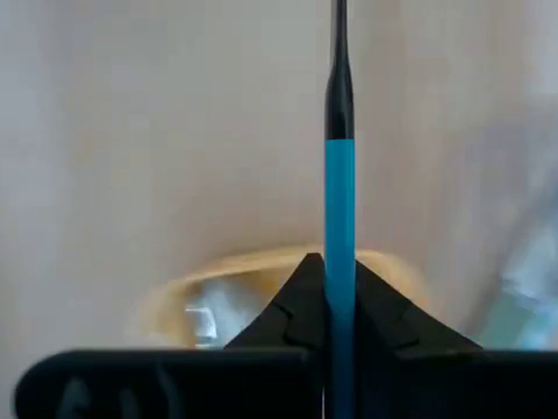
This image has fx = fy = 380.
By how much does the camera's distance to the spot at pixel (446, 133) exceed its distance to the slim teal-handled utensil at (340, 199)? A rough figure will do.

19 cm

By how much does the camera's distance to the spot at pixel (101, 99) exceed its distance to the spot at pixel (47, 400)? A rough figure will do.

21 cm

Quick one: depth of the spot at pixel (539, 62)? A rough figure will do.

26 cm

